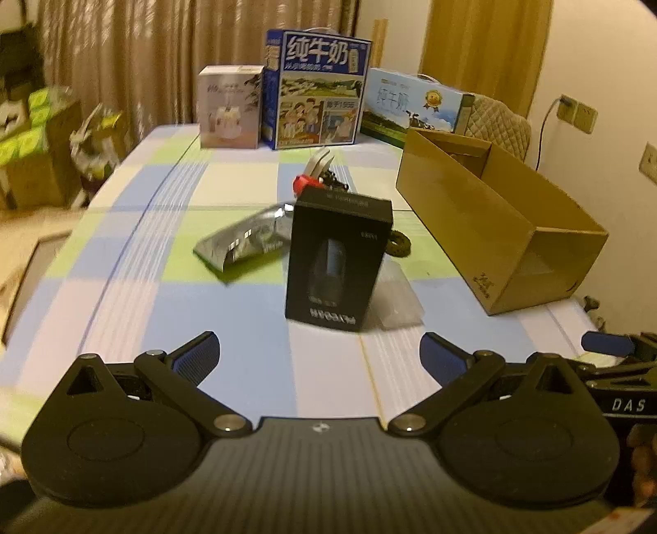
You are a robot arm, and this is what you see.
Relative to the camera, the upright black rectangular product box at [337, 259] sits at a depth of 10.3 in.
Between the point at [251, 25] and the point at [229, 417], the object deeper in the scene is the point at [251, 25].
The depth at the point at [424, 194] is 19.1 in.
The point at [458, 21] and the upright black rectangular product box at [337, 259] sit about 36.5 in from each other.
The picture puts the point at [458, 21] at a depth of 25.8 in.
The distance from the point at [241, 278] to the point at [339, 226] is 6.3 in.
